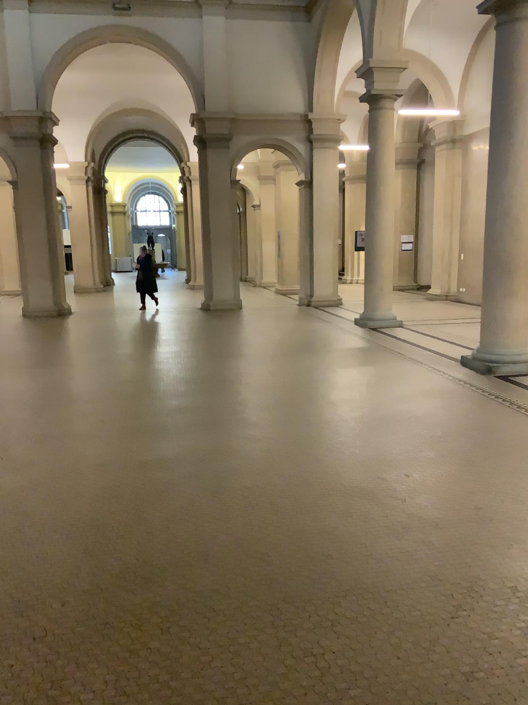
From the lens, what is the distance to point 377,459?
13.8 ft

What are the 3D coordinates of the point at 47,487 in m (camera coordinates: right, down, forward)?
(-1.42, 0.94, 3.86)

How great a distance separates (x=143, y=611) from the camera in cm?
254

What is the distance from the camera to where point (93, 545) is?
3109 mm

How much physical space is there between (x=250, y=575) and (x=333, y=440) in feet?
6.42

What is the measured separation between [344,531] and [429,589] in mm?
632

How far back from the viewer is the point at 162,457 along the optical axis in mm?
4355

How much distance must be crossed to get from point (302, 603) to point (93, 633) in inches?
34.9

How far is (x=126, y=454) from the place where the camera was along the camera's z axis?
441 centimetres

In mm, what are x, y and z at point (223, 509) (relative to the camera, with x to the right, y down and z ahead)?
(-239, 980, 3488)

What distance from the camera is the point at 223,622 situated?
245 cm

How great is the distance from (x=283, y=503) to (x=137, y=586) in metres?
1.10

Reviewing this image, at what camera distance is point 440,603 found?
8.38 feet

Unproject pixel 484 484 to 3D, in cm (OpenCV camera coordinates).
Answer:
(142, 90, 377)

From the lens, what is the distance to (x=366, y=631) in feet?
7.82

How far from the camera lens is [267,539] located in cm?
312
